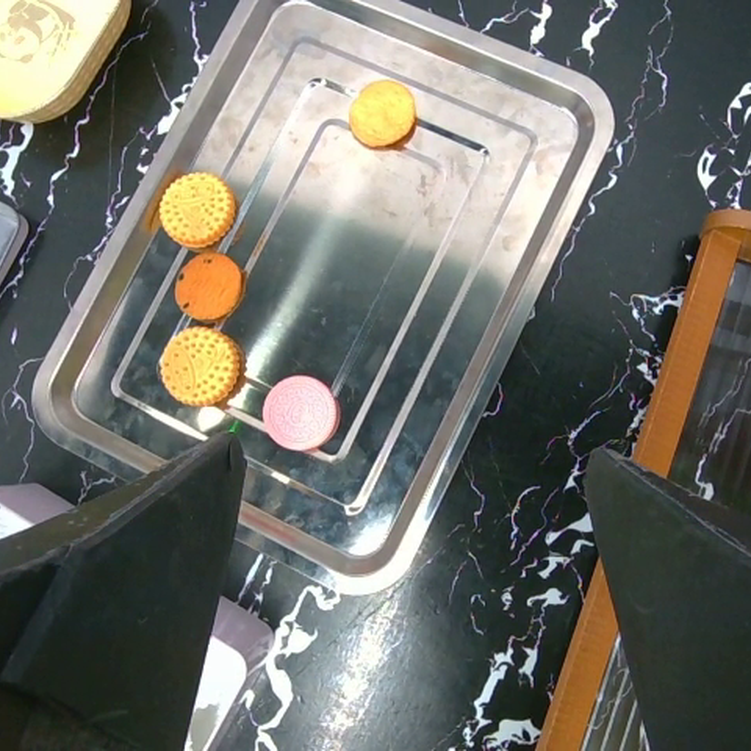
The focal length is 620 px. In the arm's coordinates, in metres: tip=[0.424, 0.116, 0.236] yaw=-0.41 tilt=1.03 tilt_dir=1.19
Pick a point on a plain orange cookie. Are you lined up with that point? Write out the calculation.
Plain orange cookie: at (212, 280)
Where the gripper would land, going straight down: (429, 472)
Gap right in the image ≈ -0.133 m
Gap up in the image ≈ 0.118 m
Image right, in the arm's axes = (cos(yaw), sin(yaw)) = (cos(-0.41), sin(-0.41)) = (0.917, -0.399)
Image up, in the arm's axes = (-sin(yaw), cos(yaw)) = (0.399, 0.917)
Move = gap right × image right + gap up × image up = -0.133 × (0.917, -0.399) + 0.118 × (0.399, 0.917) = (-0.075, 0.161) m
Target = tip + move = (0.424, 0.116) + (-0.075, 0.161) = (0.349, 0.277) m
Distance to move = √((-0.075)² + 0.161²) = 0.178 m
Lined up (within 0.02 m)? 0.178 ≥ 0.02, so no
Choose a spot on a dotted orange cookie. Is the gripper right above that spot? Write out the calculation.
Dotted orange cookie: at (197, 207)
Where the gripper would land, going straight down: (429, 472)
Gap right in the image ≈ -0.143 m
Gap up in the image ≈ 0.165 m
Image right, in the arm's axes = (cos(yaw), sin(yaw)) = (cos(-0.41), sin(-0.41)) = (0.917, -0.399)
Image up, in the arm's axes = (-sin(yaw), cos(yaw)) = (0.399, 0.917)
Move = gap right × image right + gap up × image up = -0.143 × (0.917, -0.399) + 0.165 × (0.399, 0.917) = (-0.065, 0.208) m
Target = tip + move = (0.424, 0.116) + (-0.065, 0.208) = (0.359, 0.324) m
Distance to move = √((-0.065)² + 0.208²) = 0.218 m
Lined up (within 0.02 m)? 0.218 ≥ 0.02, so no
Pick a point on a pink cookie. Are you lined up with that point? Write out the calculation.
Pink cookie: at (302, 407)
Where the gripper would land, going straight down: (429, 472)
Gap right in the image ≈ -0.075 m
Gap up in the image ≈ 0.038 m
Image right, in the arm's axes = (cos(yaw), sin(yaw)) = (cos(-0.41), sin(-0.41)) = (0.917, -0.399)
Image up, in the arm's axes = (-sin(yaw), cos(yaw)) = (0.399, 0.917)
Move = gap right × image right + gap up × image up = -0.075 × (0.917, -0.399) + 0.038 × (0.399, 0.917) = (-0.054, 0.065) m
Target = tip + move = (0.424, 0.116) + (-0.054, 0.065) = (0.370, 0.181) m
Distance to move = √((-0.054)² + 0.065²) = 0.085 m
Lined up (within 0.02 m)? 0.085 ≥ 0.02, so no
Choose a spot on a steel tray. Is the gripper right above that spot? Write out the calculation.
Steel tray: at (396, 265)
Where the gripper would land, going straight down: (429, 472)
Gap right in the image ≈ -0.019 m
Gap up in the image ≈ 0.128 m
Image right, in the arm's axes = (cos(yaw), sin(yaw)) = (cos(-0.41), sin(-0.41)) = (0.917, -0.399)
Image up, in the arm's axes = (-sin(yaw), cos(yaw)) = (0.399, 0.917)
Move = gap right × image right + gap up × image up = -0.019 × (0.917, -0.399) + 0.128 × (0.399, 0.917) = (0.034, 0.125) m
Target = tip + move = (0.424, 0.116) + (0.034, 0.125) = (0.458, 0.241) m
Distance to move = √(0.034² + 0.125²) = 0.130 m
Lined up (within 0.02 m)? 0.130 ≥ 0.02, so no
